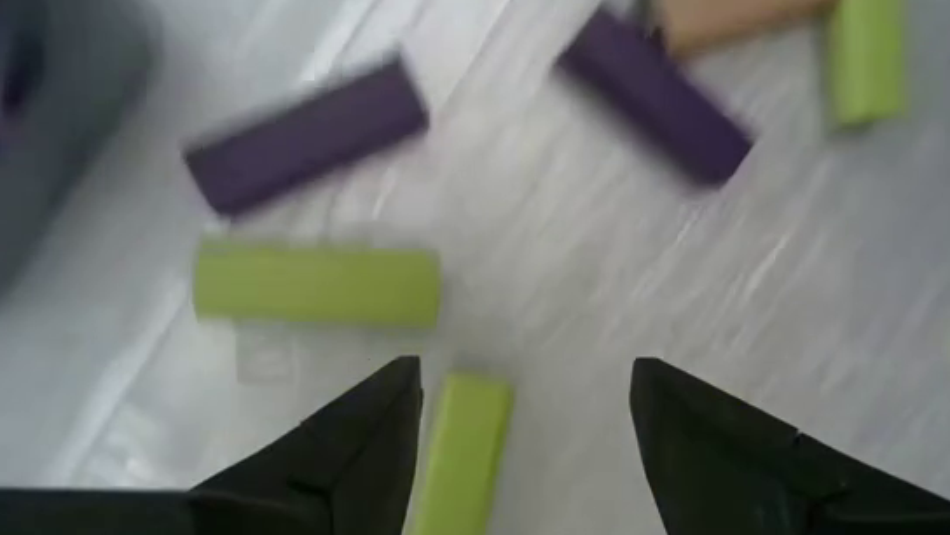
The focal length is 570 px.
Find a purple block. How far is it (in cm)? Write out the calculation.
Position in the image: (362, 116)
Opposite edges: (200, 188), (415, 91)
Span in the image = √((415 − 200)² + (188 − 91)²) = 236 px
True span ≈ 7.4 cm
Distance = focal length × true span / span in the image = 570 × 7.4 / 236 = 17.9 cm
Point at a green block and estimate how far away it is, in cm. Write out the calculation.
Position in the image: (320, 284)
Opposite edges: (194, 276), (440, 291)
Span in the image = √((440 − 194)² + (291 − 276)²) = 246 px
True span ≈ 7.6 cm
Distance = focal length × true span / span in the image = 570 × 7.6 / 246 = 17.6 cm
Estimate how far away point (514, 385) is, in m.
0.207
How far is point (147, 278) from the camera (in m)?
0.183
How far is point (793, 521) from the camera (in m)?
0.059
